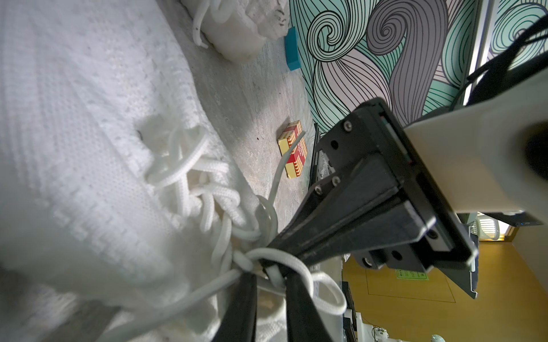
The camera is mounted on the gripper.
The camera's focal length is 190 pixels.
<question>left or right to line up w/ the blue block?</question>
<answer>Confirmed: right.</answer>
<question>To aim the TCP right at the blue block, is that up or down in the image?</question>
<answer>Up, in the camera frame.</answer>
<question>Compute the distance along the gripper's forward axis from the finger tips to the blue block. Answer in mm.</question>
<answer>Roughly 416 mm.</answer>
